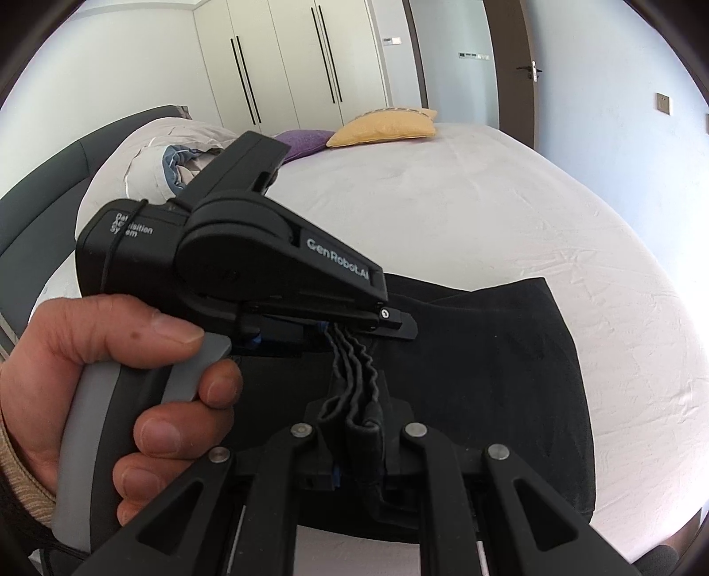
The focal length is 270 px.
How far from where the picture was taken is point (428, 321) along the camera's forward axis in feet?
0.771

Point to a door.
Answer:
(514, 66)

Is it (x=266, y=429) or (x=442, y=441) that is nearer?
(x=442, y=441)

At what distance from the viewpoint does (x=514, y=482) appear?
0.053 m

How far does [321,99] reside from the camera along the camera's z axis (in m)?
1.986

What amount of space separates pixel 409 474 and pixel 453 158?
0.825 meters

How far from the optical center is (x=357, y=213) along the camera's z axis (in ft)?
1.643

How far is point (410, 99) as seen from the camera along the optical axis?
7.355ft

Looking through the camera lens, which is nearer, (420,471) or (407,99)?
(420,471)

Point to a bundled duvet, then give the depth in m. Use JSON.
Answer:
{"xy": [145, 168], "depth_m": 0.505}

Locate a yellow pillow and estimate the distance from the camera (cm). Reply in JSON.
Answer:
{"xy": [386, 126], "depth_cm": 92.4}

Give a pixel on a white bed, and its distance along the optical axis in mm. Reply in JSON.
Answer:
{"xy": [443, 199], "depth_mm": 484}

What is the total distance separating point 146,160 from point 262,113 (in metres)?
2.143

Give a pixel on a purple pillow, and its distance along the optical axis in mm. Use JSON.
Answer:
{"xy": [305, 142], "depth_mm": 985}

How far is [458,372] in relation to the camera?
200 millimetres

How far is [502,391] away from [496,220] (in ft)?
1.094

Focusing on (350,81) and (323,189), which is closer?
(323,189)

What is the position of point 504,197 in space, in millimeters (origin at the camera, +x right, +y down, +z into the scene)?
(305, -221, 456)

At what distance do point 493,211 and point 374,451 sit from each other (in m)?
0.483

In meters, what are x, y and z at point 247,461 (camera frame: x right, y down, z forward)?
(-0.031, 0.046, 0.067)

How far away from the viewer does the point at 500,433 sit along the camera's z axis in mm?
158

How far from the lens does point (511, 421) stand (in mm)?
162
